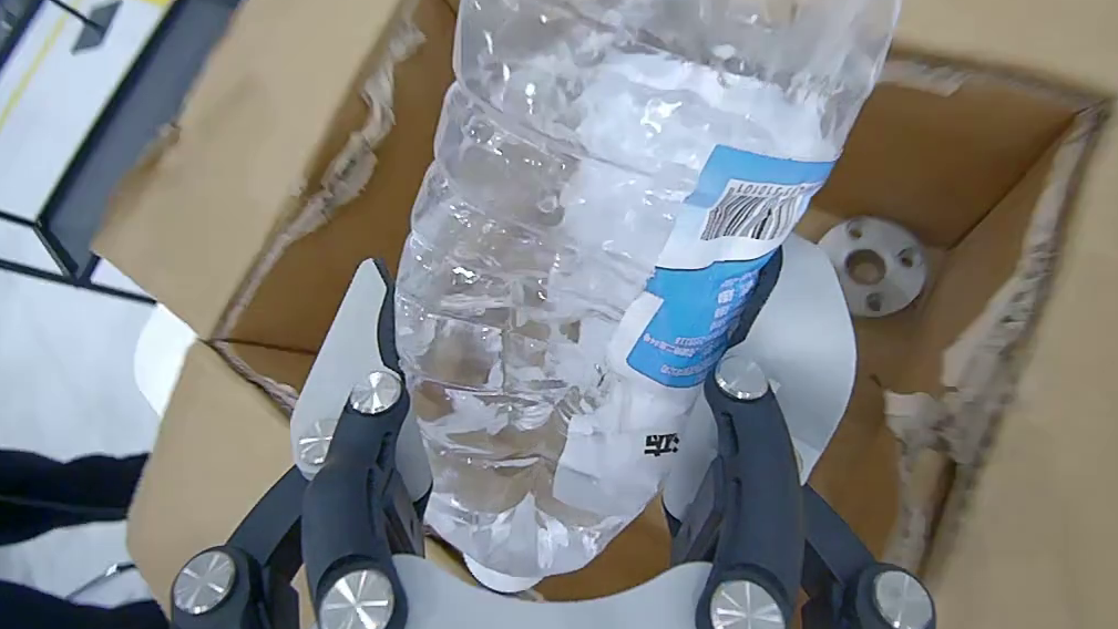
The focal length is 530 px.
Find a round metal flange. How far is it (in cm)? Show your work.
Position in the image: (879, 260)
Edges: (856, 217), (901, 309)
Size in the image = sqrt((901 - 856)^2 + (309 - 217)^2) = 102 px
Physical size ≈ 5.8 cm
Depth = focal length * physical size / size in the image = 530 * 5.8 / 102 = 30.1 cm
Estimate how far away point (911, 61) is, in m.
0.180
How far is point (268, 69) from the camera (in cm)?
30.2
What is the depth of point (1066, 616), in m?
0.129
